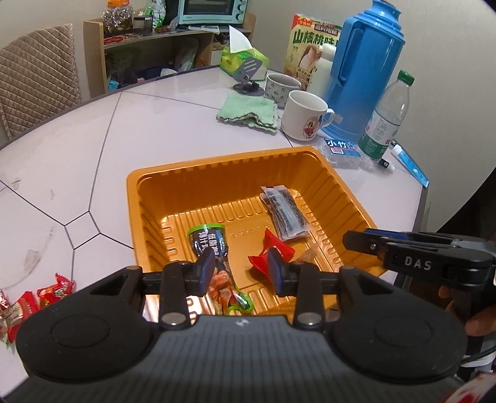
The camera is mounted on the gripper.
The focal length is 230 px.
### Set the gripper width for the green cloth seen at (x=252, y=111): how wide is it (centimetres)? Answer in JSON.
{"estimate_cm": 12.0}

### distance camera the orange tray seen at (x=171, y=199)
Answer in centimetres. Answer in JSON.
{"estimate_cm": 28.6}

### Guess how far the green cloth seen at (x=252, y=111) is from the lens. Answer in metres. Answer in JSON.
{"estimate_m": 0.466}

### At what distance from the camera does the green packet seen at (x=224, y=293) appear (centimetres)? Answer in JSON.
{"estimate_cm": 22.5}

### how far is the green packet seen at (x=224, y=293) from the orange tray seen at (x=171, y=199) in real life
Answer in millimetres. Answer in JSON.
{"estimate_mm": 135}

